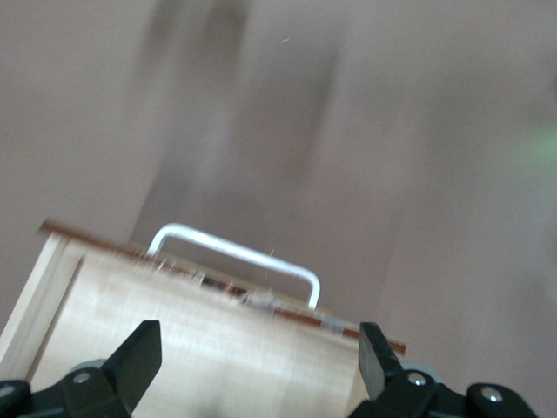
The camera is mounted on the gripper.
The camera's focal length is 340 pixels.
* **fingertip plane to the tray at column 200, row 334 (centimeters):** 17.1
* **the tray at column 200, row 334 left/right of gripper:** left
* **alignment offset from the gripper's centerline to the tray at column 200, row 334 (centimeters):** left by 7.2, then down by 7.7
